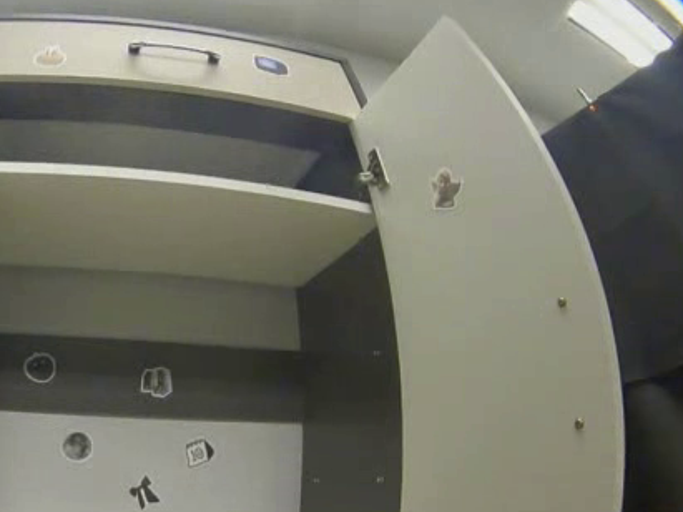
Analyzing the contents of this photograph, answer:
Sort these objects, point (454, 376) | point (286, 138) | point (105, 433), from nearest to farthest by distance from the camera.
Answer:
point (454, 376) < point (105, 433) < point (286, 138)

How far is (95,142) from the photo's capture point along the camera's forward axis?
0.681 m

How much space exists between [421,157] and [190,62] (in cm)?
32.3

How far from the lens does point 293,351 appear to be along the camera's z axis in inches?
30.52

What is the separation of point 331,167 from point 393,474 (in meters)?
0.465

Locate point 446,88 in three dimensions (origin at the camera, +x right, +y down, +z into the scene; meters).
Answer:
(0.136, -0.205, 0.552)

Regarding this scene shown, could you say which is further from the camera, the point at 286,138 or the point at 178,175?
the point at 286,138

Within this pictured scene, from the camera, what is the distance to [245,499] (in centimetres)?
65.9

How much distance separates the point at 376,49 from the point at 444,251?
6.240 ft

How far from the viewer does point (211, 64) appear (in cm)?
67.8

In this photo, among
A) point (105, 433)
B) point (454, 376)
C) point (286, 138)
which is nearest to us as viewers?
point (454, 376)

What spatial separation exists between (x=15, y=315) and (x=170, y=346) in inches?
8.60

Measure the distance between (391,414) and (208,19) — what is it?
5.941 ft

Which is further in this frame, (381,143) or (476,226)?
(381,143)

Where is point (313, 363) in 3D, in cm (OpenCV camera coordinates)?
(-4.0, 17.0, 74.8)

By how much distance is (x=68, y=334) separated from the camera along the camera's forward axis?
2.038ft

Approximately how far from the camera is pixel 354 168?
0.717 metres

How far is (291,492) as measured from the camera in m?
0.697

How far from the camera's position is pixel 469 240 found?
51.6cm

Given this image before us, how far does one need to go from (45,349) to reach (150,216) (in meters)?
0.248

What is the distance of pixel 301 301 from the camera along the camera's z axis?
2.644ft

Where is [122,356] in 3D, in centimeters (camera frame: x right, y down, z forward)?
(-29.0, 15.0, 64.5)
